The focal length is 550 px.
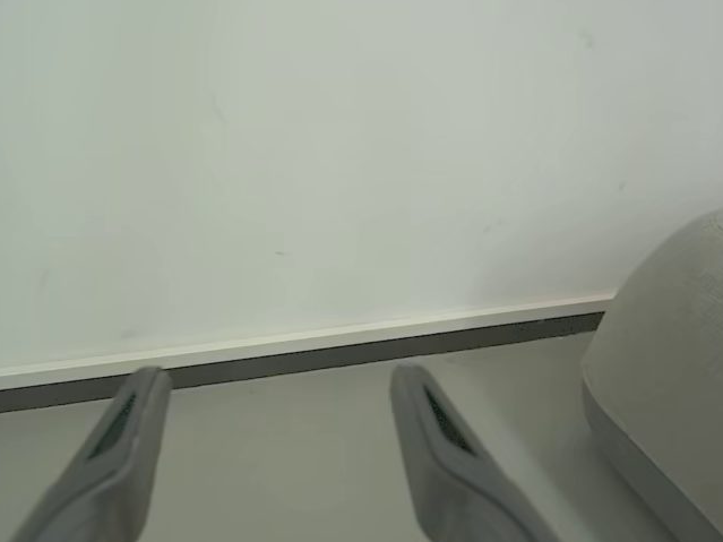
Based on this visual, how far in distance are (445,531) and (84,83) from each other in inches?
21.52

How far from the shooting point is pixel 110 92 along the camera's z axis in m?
0.517

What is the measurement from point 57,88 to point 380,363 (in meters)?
0.546

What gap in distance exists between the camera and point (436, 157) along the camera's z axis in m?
0.692

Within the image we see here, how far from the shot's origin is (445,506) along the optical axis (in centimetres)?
8.0

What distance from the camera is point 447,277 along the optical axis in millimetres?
796

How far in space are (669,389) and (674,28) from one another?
16.74 inches

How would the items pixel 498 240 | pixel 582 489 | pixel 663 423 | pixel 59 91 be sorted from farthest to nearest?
pixel 498 240, pixel 582 489, pixel 663 423, pixel 59 91

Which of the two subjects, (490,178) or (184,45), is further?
(490,178)

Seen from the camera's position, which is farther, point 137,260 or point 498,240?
point 498,240

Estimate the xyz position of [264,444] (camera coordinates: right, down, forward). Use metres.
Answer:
(-0.118, 0.214, 0.658)

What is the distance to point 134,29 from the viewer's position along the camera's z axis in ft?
1.645

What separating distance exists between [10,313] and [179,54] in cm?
34.3

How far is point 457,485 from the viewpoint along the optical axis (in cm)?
7.7

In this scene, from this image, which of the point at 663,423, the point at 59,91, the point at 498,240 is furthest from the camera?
the point at 498,240

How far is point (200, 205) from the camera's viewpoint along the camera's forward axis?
0.607 meters

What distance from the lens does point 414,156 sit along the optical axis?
0.679 metres

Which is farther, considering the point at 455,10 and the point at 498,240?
the point at 498,240

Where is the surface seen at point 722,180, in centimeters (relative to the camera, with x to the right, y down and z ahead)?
(51.3, -12.6, 89.2)

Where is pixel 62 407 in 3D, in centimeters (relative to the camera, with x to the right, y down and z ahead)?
(-38.5, 17.5, 65.3)

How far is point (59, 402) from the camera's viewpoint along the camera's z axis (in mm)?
650

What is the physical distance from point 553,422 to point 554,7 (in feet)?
1.633

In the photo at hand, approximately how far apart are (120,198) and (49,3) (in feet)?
0.613
